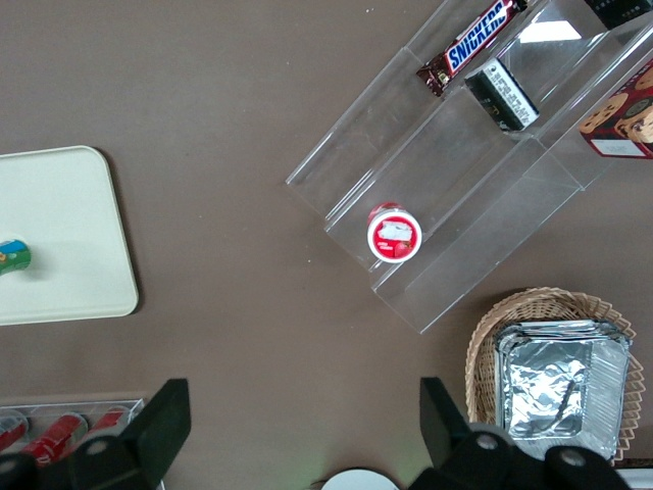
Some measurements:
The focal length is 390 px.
[request] How much deeper does the surface at (x=73, y=302) sit in the image than the surface at (x=637, y=221), in inches? Format: JSON
[reply] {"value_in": 3.4}
[request] What's the camera depth reading for the tray @ (x=61, y=224), in inches? Format: JSON
[reply] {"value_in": 23.7}
[request] Which of the surface at (x=599, y=226) and the surface at (x=305, y=411) is the camera farther from? Format: JSON
[reply] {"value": "surface at (x=305, y=411)"}
[request] The surface at (x=280, y=48) and the surface at (x=170, y=252): which is further from the camera? Format: JSON
[reply] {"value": "surface at (x=170, y=252)"}
[request] How far off is the surface at (x=58, y=412) from whoever took this picture, in inches? Format: JSON
[reply] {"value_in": 26.7}
[request] Judging from the image, how far is the surface at (x=73, y=302) from the surface at (x=58, y=412), in inches? Format: JSON
[reply] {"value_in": 8.4}
